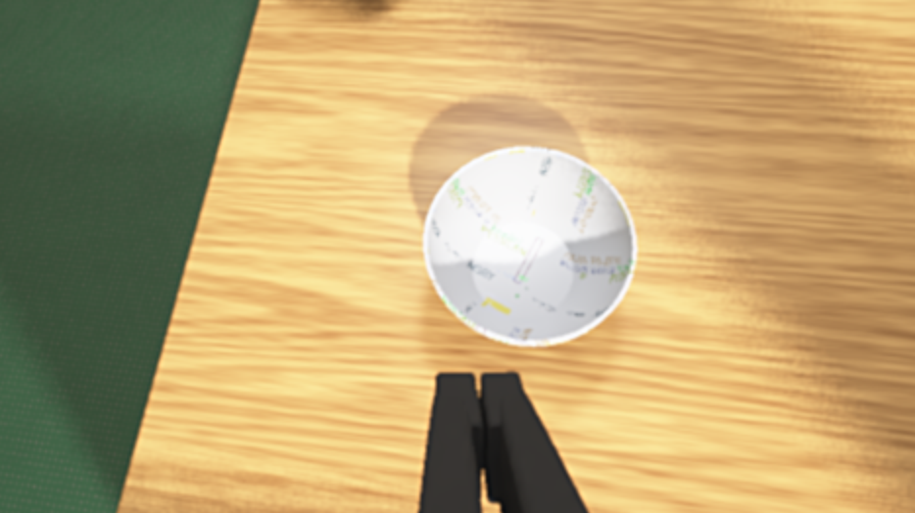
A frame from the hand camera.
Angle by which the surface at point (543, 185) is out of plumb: 28 deg
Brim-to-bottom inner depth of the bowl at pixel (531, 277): 0.048 meters
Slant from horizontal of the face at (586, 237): 53 deg
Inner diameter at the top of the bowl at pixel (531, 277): 0.104 meters
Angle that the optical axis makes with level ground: 71 deg
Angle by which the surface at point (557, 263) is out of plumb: 90 deg
